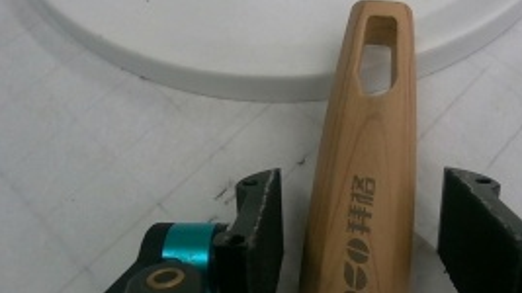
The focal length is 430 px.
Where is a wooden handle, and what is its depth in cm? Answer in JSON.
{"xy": [364, 215], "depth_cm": 8.8}
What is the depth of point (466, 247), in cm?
8.2
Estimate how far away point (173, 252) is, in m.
0.074
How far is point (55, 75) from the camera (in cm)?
13.0
